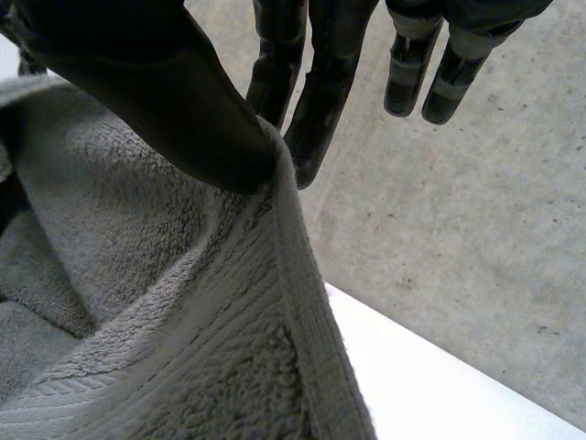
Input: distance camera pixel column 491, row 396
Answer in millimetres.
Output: 526 mm
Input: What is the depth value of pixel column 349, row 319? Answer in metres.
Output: 0.605 m
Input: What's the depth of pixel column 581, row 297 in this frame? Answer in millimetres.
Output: 517 mm
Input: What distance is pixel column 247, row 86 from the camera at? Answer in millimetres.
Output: 786 mm
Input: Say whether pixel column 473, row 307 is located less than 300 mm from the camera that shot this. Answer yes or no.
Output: No
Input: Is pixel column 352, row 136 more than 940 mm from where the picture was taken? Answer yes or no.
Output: No
